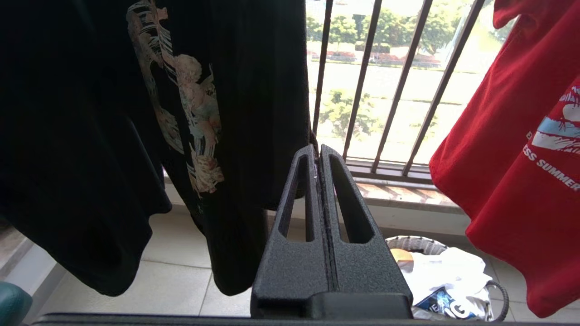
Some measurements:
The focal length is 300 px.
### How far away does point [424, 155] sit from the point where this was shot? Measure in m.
1.057 m

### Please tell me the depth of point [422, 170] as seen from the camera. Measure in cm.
105.5 cm

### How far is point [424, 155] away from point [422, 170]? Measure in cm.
5.4 cm

